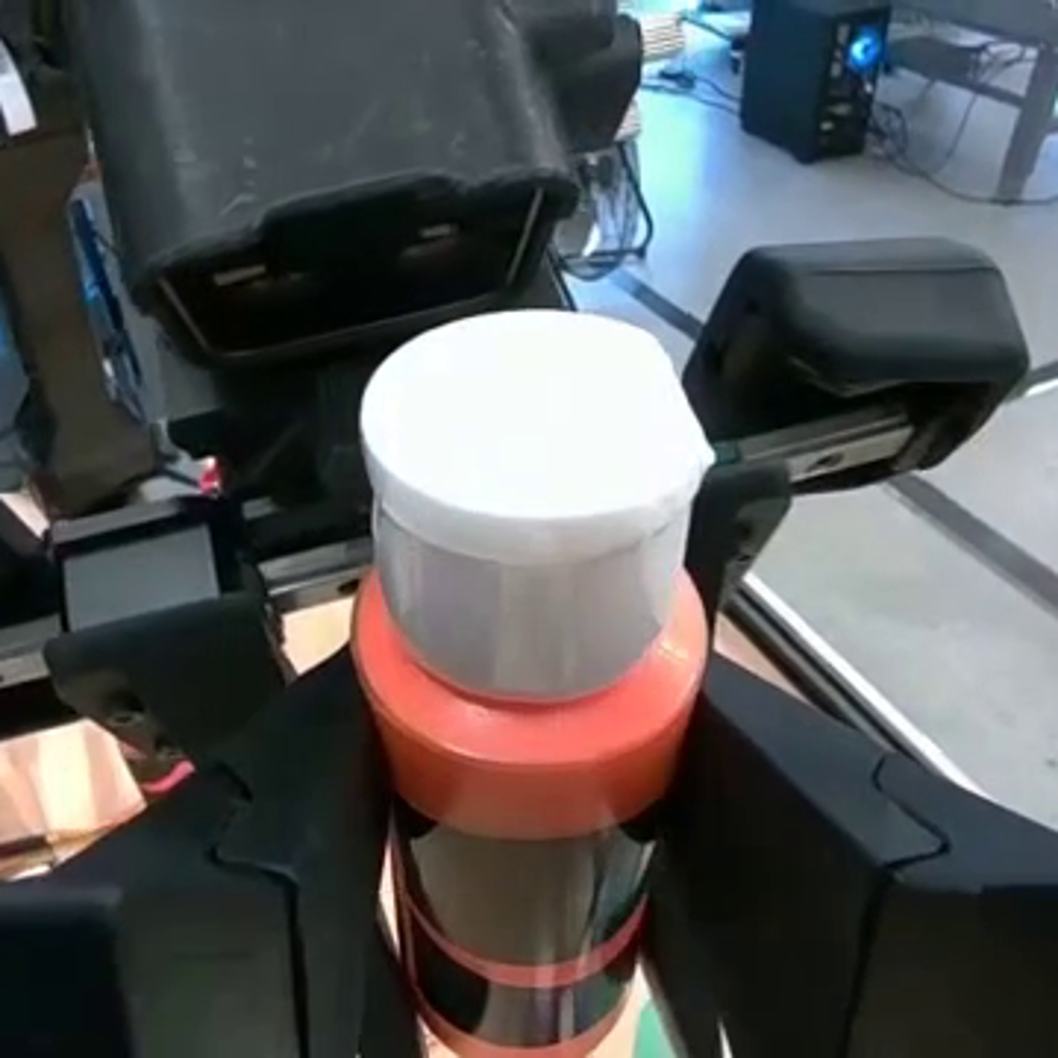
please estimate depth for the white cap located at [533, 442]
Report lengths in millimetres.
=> Depth: 70 millimetres.
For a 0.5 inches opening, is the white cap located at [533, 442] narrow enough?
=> No.
